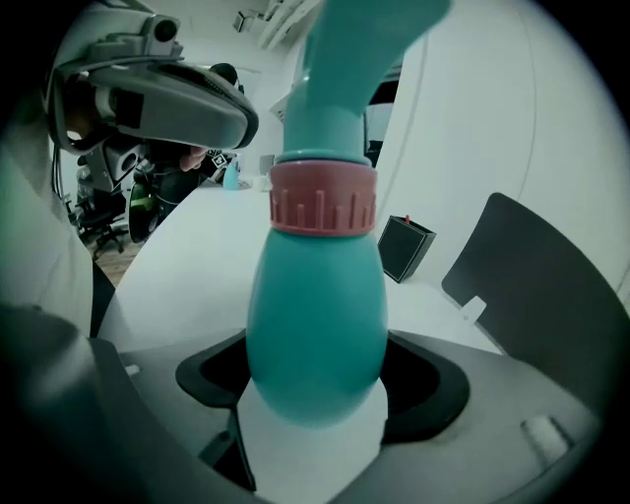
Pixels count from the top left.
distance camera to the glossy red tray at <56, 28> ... Not in the image.
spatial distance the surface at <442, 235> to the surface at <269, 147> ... 250.0 cm.
